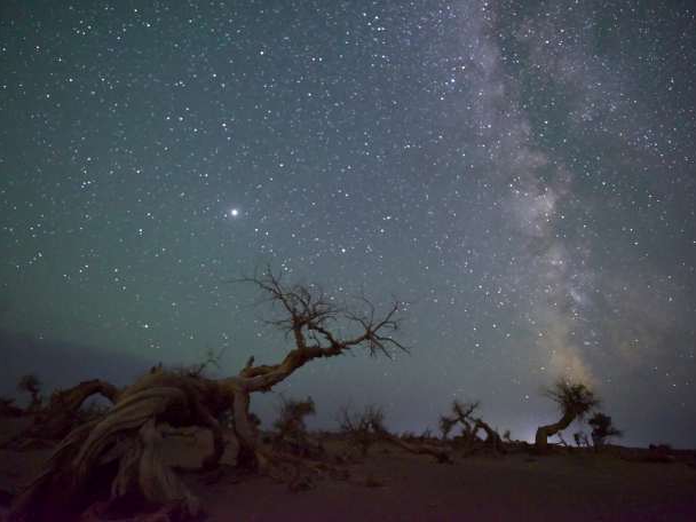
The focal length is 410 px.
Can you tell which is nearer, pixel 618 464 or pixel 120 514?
pixel 120 514

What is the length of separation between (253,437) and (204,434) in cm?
1100

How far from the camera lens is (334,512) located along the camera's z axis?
755 centimetres

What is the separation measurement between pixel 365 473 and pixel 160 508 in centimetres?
663

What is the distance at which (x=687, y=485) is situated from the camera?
11.1 m

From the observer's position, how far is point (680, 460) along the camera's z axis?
18297 millimetres

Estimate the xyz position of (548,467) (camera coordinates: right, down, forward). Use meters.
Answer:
(7.22, 7.50, 14.78)

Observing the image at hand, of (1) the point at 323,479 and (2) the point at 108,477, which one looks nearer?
(2) the point at 108,477

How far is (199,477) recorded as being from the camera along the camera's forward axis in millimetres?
9466

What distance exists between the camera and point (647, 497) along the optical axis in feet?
30.6

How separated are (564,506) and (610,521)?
104cm

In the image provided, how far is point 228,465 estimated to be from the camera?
412 inches

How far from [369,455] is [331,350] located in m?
6.20

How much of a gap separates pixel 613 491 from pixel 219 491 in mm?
9150

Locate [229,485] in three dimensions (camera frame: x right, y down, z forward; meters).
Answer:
(-2.57, 4.95, 9.04)

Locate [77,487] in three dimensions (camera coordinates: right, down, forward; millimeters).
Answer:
(-4247, 3584, 6542)

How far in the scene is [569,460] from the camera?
1770 cm

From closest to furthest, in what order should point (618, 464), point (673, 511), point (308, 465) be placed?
point (673, 511) → point (308, 465) → point (618, 464)

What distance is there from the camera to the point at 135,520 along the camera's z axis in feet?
19.2

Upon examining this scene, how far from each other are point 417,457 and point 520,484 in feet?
21.0

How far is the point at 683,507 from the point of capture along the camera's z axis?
8.39 meters

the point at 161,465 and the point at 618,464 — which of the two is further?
the point at 618,464

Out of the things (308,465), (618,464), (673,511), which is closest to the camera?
(673,511)
